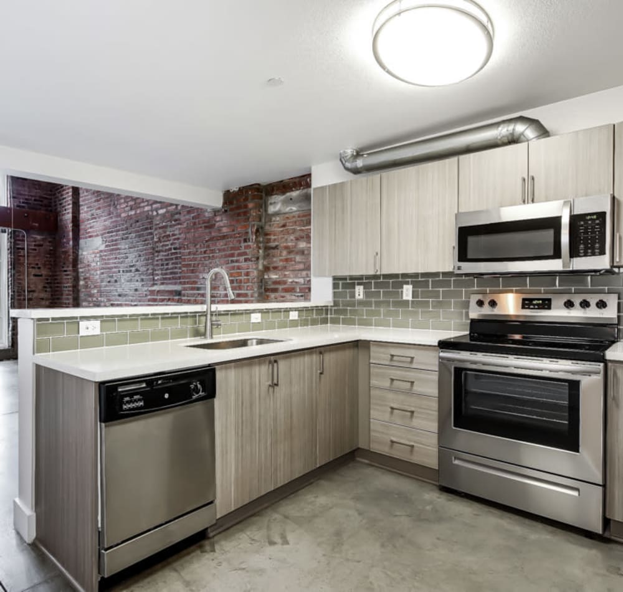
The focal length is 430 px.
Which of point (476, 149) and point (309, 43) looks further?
point (476, 149)

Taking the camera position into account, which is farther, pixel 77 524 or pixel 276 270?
pixel 276 270

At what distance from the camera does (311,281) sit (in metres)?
4.18

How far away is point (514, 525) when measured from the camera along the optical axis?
7.48ft

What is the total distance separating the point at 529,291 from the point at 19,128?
3.87m

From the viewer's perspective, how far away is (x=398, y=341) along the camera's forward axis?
9.30 feet

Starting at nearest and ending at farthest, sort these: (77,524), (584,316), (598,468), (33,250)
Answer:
(77,524) < (598,468) < (584,316) < (33,250)

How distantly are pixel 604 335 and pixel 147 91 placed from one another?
3.10 m

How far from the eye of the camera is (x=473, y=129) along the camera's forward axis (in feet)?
9.39

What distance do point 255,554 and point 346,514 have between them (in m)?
0.59

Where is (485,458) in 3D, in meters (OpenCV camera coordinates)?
(0.99, 0.93, 2.46)

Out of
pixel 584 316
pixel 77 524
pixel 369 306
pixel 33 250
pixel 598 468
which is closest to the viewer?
pixel 77 524

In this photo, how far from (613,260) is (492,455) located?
4.06 ft

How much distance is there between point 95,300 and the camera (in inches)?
284

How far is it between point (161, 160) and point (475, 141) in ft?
9.14

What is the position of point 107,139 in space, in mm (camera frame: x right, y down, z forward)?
(-1649, -1267, 3479)

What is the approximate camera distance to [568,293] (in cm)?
265

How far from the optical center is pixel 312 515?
2387mm

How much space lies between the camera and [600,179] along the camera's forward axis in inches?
92.3

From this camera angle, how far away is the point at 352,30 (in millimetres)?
2006

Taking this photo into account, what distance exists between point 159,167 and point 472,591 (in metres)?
4.18

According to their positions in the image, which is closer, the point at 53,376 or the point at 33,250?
the point at 53,376

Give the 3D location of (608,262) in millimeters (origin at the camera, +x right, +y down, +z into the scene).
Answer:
(1558, -175, 2258)
